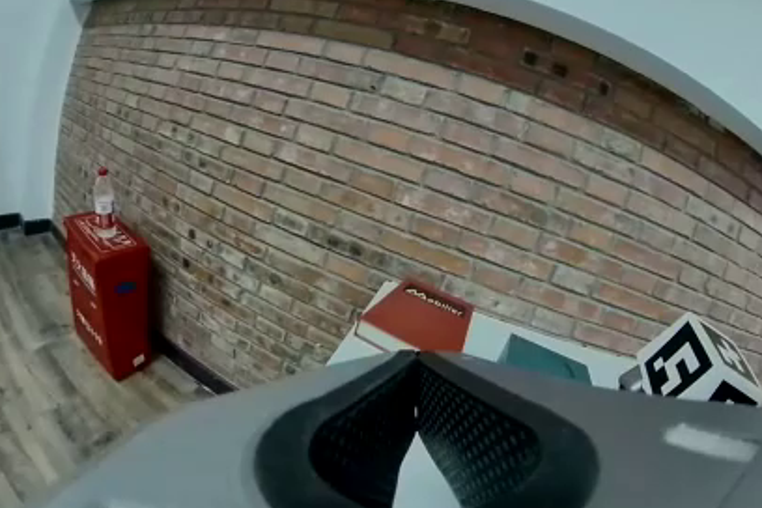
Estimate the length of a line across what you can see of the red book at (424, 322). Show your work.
True span ≈ 17.3 cm
Edges: (372, 307), (465, 335)
Span in the image = sqrt((465 - 372)^2 + (335 - 307)^2) = 97 px
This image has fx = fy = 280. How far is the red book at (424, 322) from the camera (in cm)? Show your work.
Depth = focal length * true span / span in the image = 280 * 17.3 / 97 = 49.9 cm
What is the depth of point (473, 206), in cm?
64.4
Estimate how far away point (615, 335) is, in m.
0.62
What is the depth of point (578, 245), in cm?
61.4
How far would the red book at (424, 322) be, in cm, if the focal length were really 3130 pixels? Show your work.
Depth = focal length * true span / span in the image = 3130 * 17.3 / 97 = 558.2 cm
